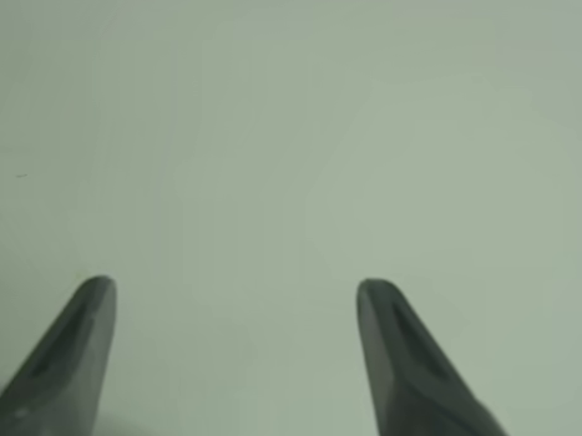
the spot at (175, 277) depth (from camera): 26 inches
camera-to-spot at (153, 183) distance: 24 inches
Euclidean distance the spot at (168, 341) to the spot at (186, 373): 2 inches
estimated depth of the spot at (168, 341): 28 inches
